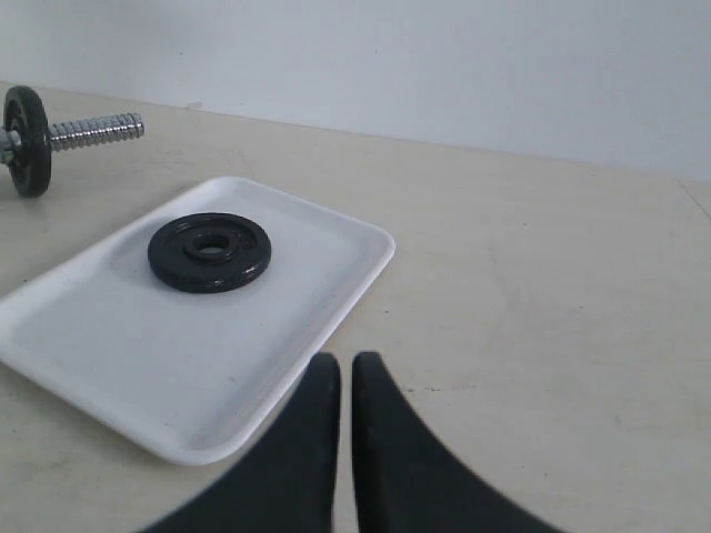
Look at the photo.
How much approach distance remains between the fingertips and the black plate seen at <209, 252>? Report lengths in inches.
12.1 in

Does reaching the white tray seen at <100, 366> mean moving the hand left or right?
left

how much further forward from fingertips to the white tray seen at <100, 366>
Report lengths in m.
0.188 m

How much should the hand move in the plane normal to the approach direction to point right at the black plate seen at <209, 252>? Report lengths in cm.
left: 11.1 cm, then down: 8.8 cm

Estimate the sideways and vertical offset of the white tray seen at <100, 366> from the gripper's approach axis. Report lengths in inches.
left: 5.9 in, then down: 4.6 in

